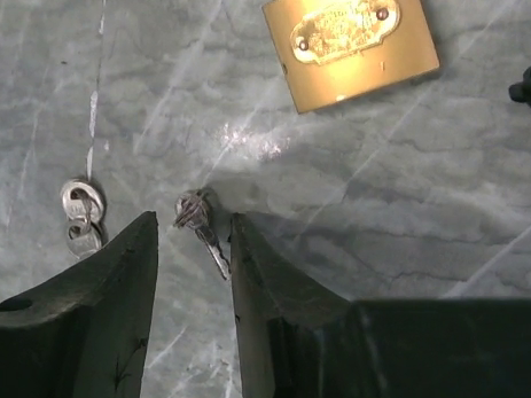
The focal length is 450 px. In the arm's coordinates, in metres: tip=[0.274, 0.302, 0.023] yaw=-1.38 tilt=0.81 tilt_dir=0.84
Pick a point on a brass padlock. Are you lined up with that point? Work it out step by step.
Brass padlock: pixel (351, 34)
Where the gripper would land if it went straight down: (205, 214)
Error right in the image ≈ 0.047 m
Error up in the image ≈ 0.059 m
Image right, in the arm's axes = (cos(yaw), sin(yaw)) = (cos(-1.38), sin(-1.38)) = (0.190, -0.982)
Image up, in the arm's axes = (-sin(yaw), cos(yaw)) = (0.982, 0.190)
Move = error right × image right + error up × image up = 0.047 × (0.190, -0.982) + 0.059 × (0.982, 0.190) = (0.067, -0.035) m
Target = tip + move = (0.274, 0.302) + (0.067, -0.035) = (0.341, 0.267) m
Length of the move = √(0.067² + (-0.035)²) = 0.076 m
Lined up (within 0.02 m)? 0.076 ≥ 0.02, so no
